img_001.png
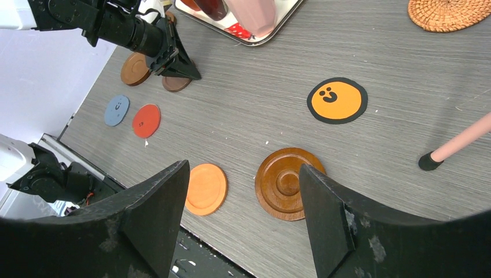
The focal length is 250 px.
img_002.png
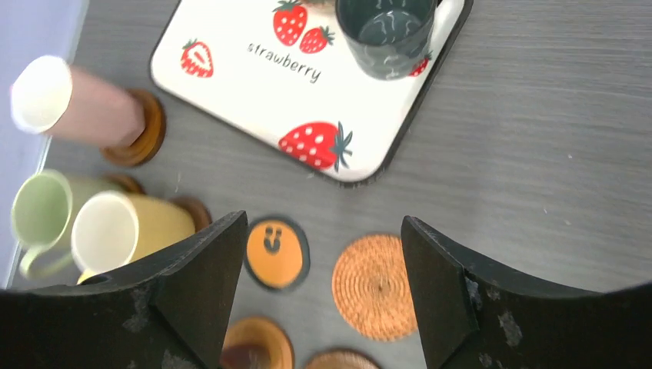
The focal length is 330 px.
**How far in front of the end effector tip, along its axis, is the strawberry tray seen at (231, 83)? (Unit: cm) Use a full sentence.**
Looking down the gripper's axis, the fingertips are behind the strawberry tray seen at (231, 83) by 28.8 cm.

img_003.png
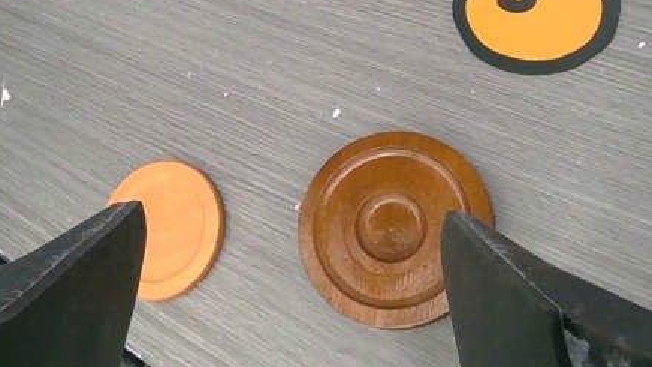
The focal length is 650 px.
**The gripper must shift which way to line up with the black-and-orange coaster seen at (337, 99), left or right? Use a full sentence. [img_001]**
Relative to the end effector, the black-and-orange coaster seen at (337, 99) falls on the right.

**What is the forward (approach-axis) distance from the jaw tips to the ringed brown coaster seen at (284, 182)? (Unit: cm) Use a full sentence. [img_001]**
Moving straight along its axis, the tool tip reaches the level of the ringed brown coaster seen at (284, 182) after 11.0 cm.

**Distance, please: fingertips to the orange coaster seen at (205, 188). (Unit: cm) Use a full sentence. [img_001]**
Measured at the fingertips, my distance to the orange coaster seen at (205, 188) is 29.9 cm.

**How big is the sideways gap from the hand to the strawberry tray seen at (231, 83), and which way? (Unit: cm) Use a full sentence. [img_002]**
The left-right offset of the strawberry tray seen at (231, 83) with respect to the end effector is 12.2 cm left.

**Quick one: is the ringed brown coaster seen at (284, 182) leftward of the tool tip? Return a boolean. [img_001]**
false

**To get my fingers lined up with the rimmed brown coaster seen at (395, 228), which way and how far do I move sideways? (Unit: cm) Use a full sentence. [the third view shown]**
Laterally, the rimmed brown coaster seen at (395, 228) lies away from the gripper tips by 5.5 cm right.

